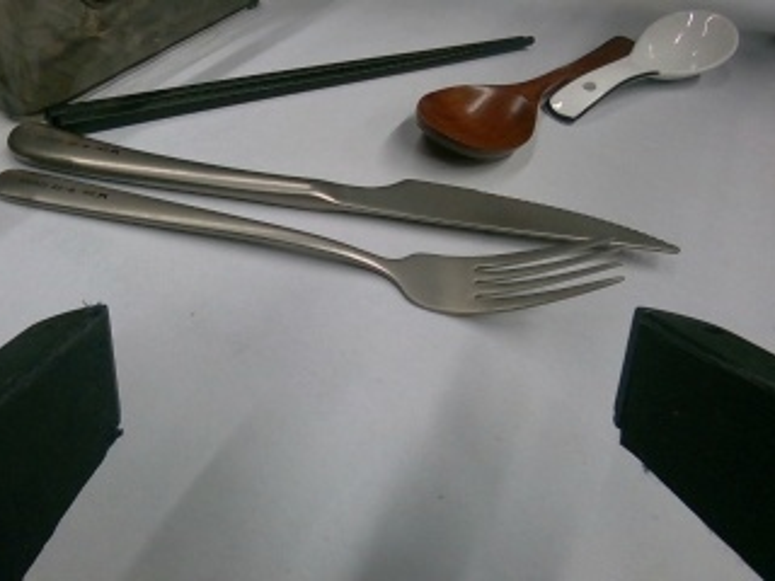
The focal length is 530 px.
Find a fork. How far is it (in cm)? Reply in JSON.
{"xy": [456, 284], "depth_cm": 16.5}
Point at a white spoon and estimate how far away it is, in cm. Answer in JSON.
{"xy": [684, 44], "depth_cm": 26.8}
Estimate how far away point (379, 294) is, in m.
0.163
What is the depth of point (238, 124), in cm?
20.7
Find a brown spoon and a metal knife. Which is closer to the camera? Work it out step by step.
Brown spoon: pixel (478, 117), depth ≈ 20.8 cm
Metal knife: pixel (415, 199), depth ≈ 18.4 cm
Compare the depths: 18.4 < 20.8
Closer: metal knife
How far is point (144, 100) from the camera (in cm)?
20.2
